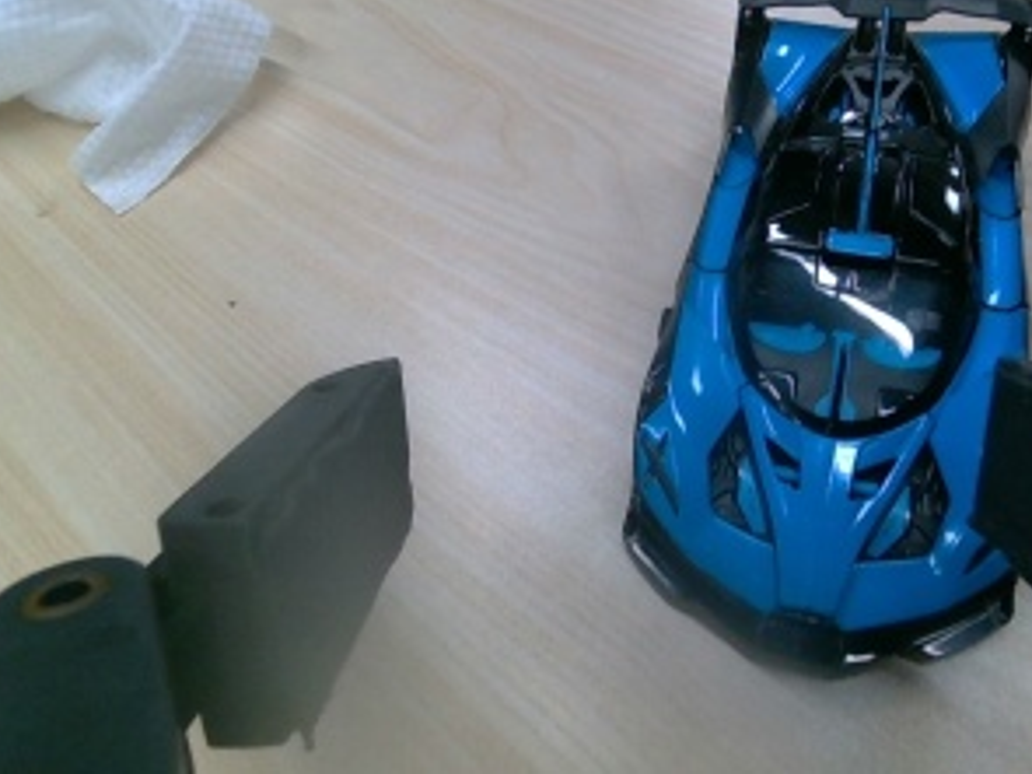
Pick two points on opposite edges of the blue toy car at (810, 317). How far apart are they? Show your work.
Actual size ≈ 6.5 cm
Edges: (668, 309), (1028, 331)
Size in pixels = sqrt((1028 - 668)^2 + (331 - 309)^2) = 361 px
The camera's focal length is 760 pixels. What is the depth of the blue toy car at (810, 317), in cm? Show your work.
Distance from the camera = focal length * actual size / size in pixels = 760 * 6.5 / 361 = 13.7 cm
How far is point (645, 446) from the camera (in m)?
0.129
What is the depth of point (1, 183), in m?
0.221
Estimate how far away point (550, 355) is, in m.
0.168
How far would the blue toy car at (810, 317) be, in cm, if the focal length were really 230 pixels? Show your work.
Distance from the camera = focal length * actual size / size in pixels = 230 * 6.5 / 361 = 4.1 cm
